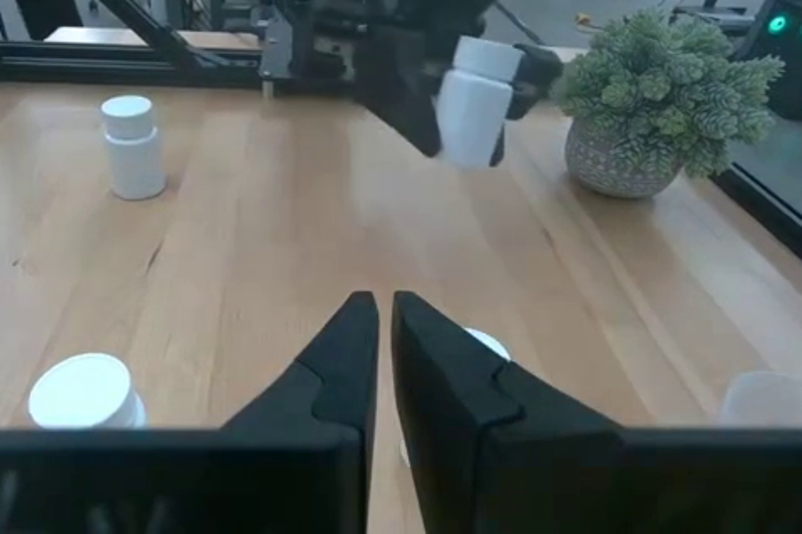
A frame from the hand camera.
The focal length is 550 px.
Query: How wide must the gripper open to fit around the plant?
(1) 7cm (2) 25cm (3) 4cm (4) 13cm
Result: 4
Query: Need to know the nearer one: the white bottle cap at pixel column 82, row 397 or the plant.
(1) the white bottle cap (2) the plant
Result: 1
